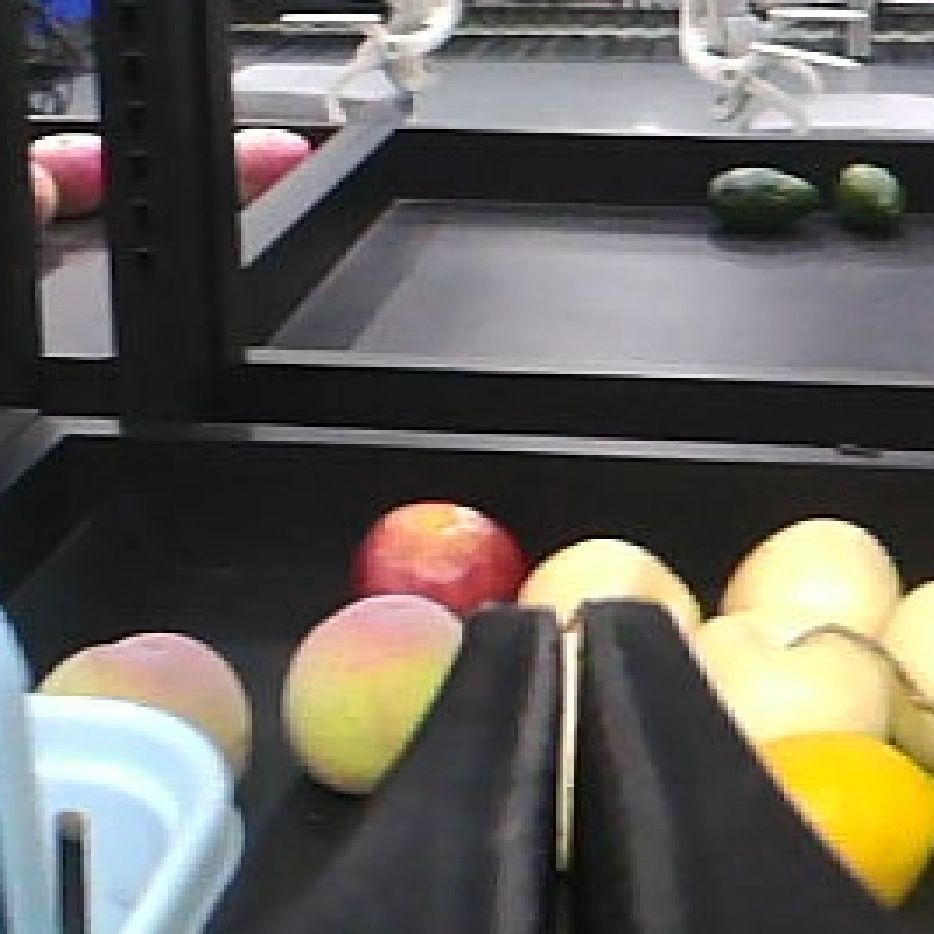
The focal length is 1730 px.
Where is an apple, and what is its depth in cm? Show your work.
Pixel: (183, 676)
Edge pixels: (85, 650), (248, 722)
Size in the image = sqrt((248 - 85)^2 + (722 - 650)^2) = 178 px
Real size: about 6.6 cm
Distance from the camera = focal length * real size / size in the image = 1730 * 6.6 / 178 = 64.1 cm
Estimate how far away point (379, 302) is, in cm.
129.7
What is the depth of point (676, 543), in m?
0.846
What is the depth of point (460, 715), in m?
0.099
